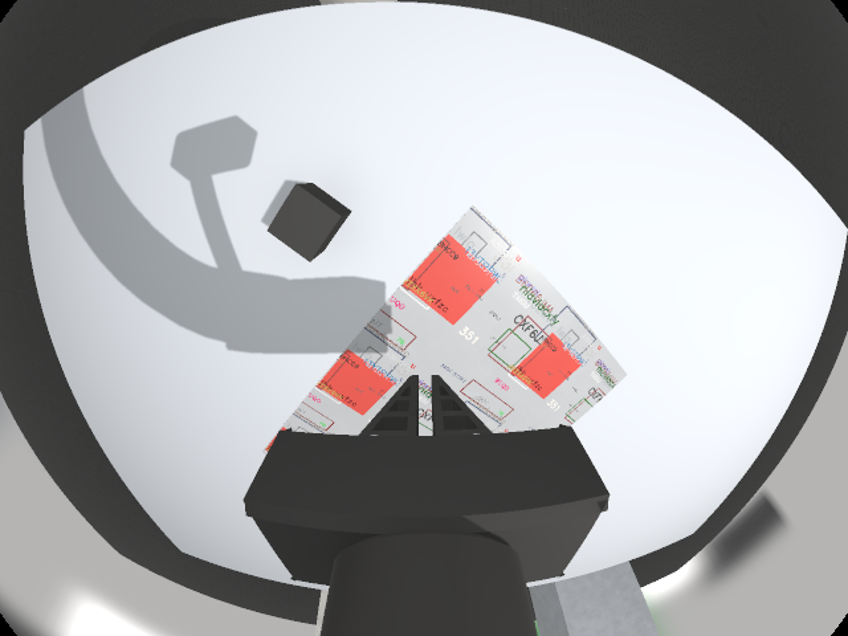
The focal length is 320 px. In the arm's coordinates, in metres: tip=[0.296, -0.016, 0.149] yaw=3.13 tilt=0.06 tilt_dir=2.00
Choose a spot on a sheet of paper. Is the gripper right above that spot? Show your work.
Sheet of paper: at (469, 341)
Going straight down, the gripper lands at: (421, 331)
Offset right in the image ≈ 0.035 m
Offset up in the image ≈ -0.010 m
Image right, in the arm's axes = (cos(yaw), sin(yaw)) = (cos(3.13), sin(3.13)) = (-1.000, 0.012)
Image up, in the arm's axes = (-sin(yaw), cos(yaw)) = (-0.012, -1.000)
Move = offset right × image right + offset up × image up = 0.035 × (-1.000, 0.012) + (-0.010) × (-0.012, -1.000) = (-0.035, 0.010) m
New position = tip + move = (0.296, -0.016) + (-0.035, 0.010) = (0.261, -0.006) m
Length of the move = √((-0.035)² + 0.010²) = 0.036 m
Lined up (within 0.02 m)? 0.036 ≥ 0.02, so no
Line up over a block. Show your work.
Block: at (308, 220)
Going straight down, the gripper lands at: (421, 331)
Offset right in the image ≈ -0.062 m
Offset up in the image ≈ 0.084 m
Image right, in the arm's axes = (cos(yaw), sin(yaw)) = (cos(3.13), sin(3.13)) = (-1.000, 0.012)
Image up, in the arm's axes = (-sin(yaw), cos(yaw)) = (-0.012, -1.000)
Move = offset right × image right + offset up × image up = -0.062 × (-1.000, 0.012) + 0.084 × (-0.012, -1.000) = (0.061, -0.085) m
New position = tip + move = (0.296, -0.016) + (0.061, -0.085) = (0.357, -0.101) m
Length of the move = √(0.061² + (-0.085)²) = 0.105 m
Lined up before the move (within 0.02 m)? 0.105 ≥ 0.02, so no
